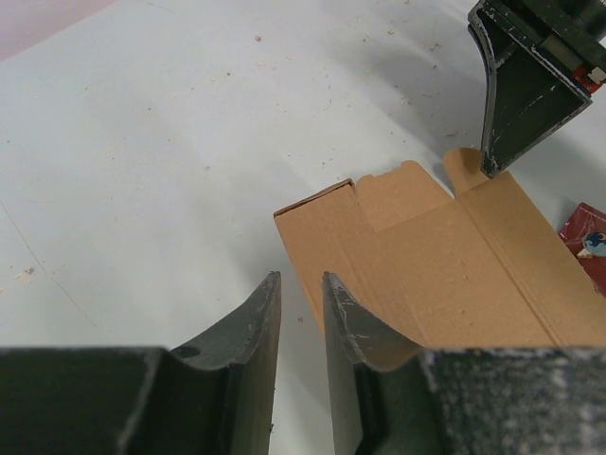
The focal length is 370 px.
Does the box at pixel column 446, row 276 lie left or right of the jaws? Right.
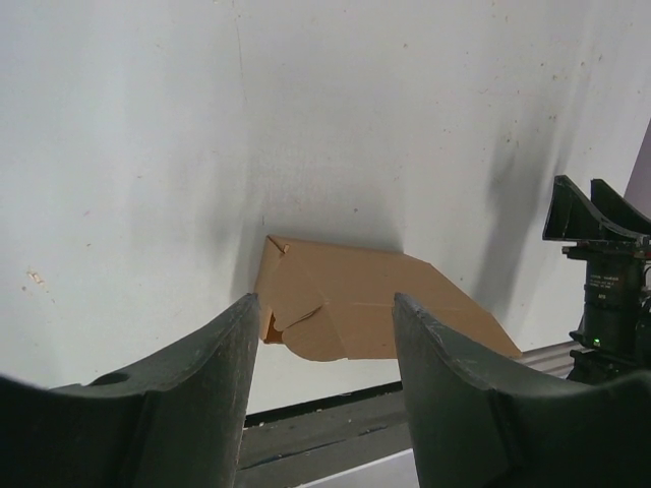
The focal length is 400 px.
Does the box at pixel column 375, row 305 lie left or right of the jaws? Right.
